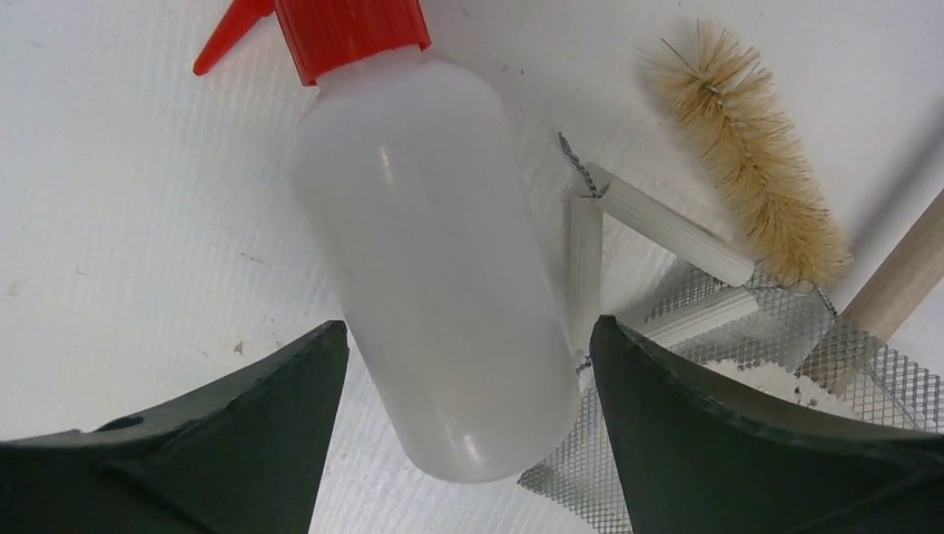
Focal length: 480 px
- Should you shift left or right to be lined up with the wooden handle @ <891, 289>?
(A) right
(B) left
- (A) right
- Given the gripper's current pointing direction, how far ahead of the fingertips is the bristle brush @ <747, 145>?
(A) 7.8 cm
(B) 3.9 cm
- (B) 3.9 cm
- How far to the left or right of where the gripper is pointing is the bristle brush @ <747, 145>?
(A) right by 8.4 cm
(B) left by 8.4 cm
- (A) right by 8.4 cm
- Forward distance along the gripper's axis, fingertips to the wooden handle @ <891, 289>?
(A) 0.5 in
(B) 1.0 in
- (A) 0.5 in
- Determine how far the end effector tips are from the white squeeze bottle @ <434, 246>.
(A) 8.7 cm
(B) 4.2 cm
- (B) 4.2 cm
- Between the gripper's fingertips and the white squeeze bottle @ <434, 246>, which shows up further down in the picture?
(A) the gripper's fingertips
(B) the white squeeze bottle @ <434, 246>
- (A) the gripper's fingertips
